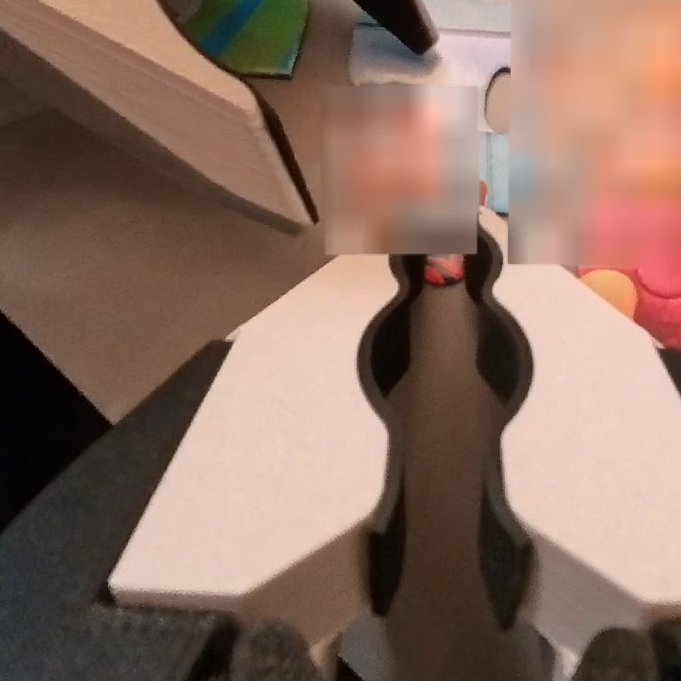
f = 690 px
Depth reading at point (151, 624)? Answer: around 68 mm
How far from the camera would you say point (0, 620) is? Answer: around 70 mm
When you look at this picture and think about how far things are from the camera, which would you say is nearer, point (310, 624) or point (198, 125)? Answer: point (310, 624)
